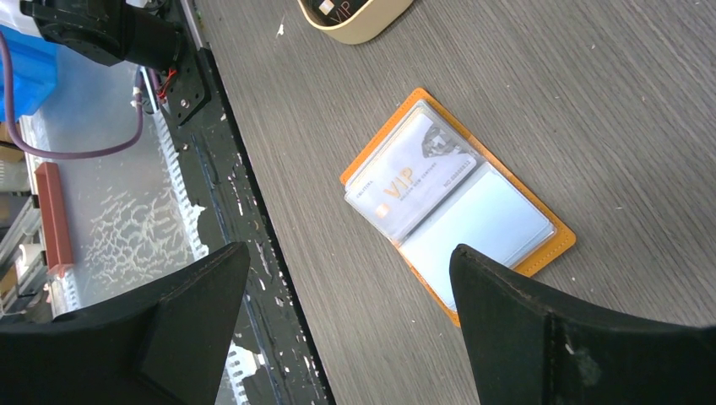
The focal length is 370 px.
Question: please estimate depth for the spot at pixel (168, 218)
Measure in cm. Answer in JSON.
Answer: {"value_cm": 48}

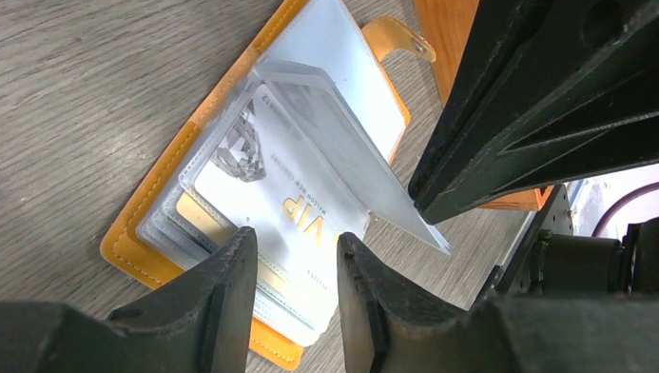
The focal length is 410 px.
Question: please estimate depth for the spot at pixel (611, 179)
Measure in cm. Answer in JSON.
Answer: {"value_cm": 63}

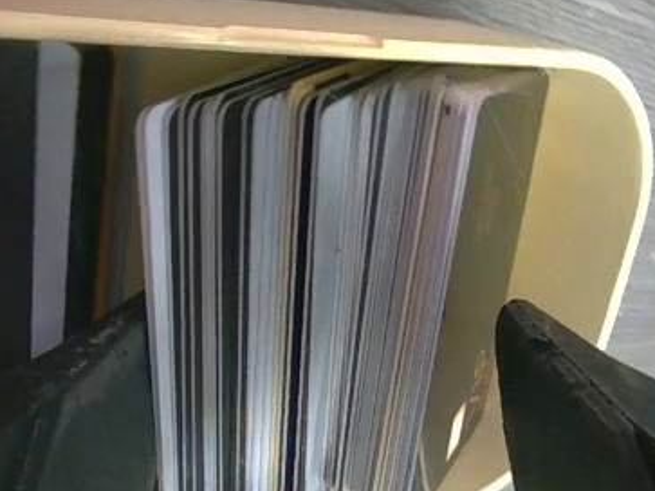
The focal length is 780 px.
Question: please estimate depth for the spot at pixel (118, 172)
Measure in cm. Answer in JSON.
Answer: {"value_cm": 13}

